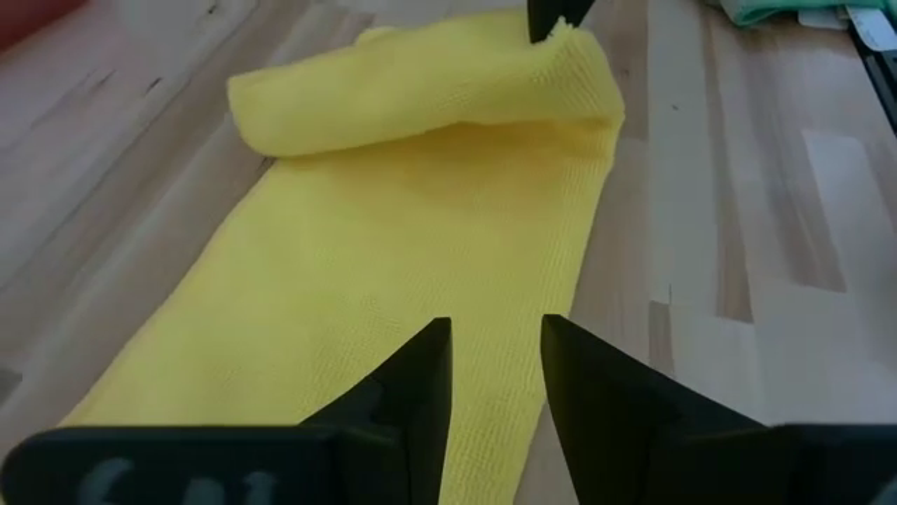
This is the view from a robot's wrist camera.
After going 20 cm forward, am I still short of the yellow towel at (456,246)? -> no
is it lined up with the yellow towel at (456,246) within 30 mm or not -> yes
